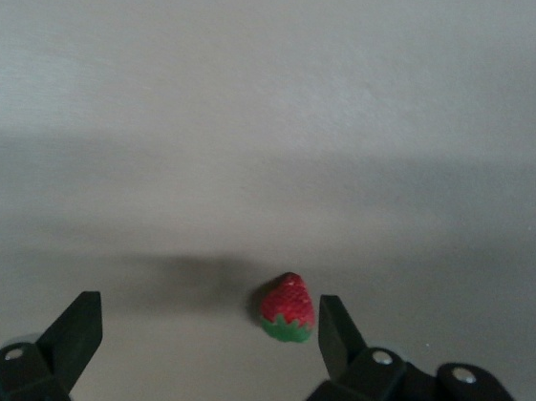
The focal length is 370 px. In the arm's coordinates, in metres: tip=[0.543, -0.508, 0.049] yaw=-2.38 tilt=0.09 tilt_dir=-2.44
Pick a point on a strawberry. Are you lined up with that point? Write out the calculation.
Strawberry: at (287, 310)
Going straight down, the gripper lands at: (208, 271)
Offset right in the image ≈ 0.042 m
Offset up in the image ≈ -0.017 m
Image right, in the arm's axes = (cos(yaw), sin(yaw)) = (cos(-2.38), sin(-2.38)) = (-0.724, -0.690)
Image up, in the arm's axes = (-sin(yaw), cos(yaw)) = (0.690, -0.724)
Move = offset right × image right + offset up × image up = 0.042 × (-0.724, -0.690) + (-0.017) × (0.690, -0.724) = (-0.042, -0.017) m
New position = tip + move = (0.543, -0.508) + (-0.042, -0.017) = (0.501, -0.525) m
Length of the move = √((-0.042)² + (-0.017)²) = 0.045 m
Lined up (within 0.02 m)? 0.045 ≥ 0.02, so no
